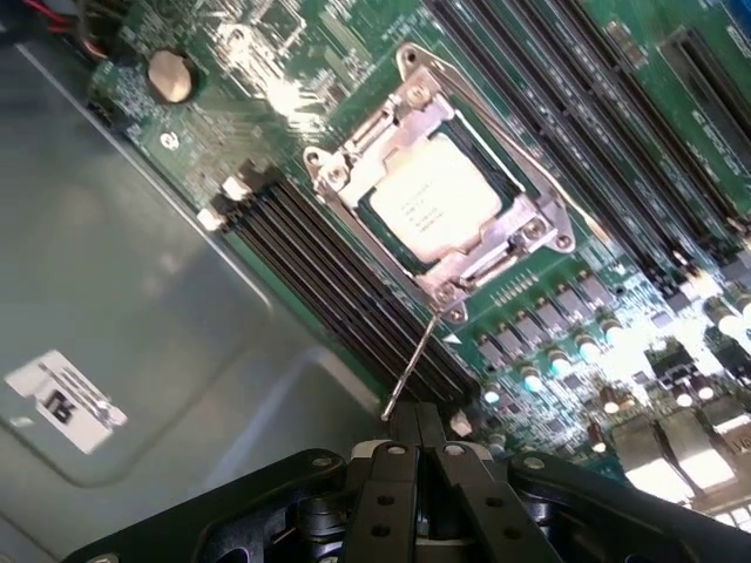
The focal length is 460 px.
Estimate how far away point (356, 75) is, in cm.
18.0
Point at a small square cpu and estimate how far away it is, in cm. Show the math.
Location: (427, 205)
Opposite edges: (397, 237), (473, 166)
Apparent span = sqrt((473 - 397)**2 + (237 - 166)**2) = 104 px
True span ~ 4.1 cm
Depth = focal length * true span / apparent span = 460 * 4.1 / 104 = 18.1 cm
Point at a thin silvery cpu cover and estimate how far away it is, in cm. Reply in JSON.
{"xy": [477, 262], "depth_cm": 19.1}
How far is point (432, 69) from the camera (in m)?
0.170
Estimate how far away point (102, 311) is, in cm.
15.8
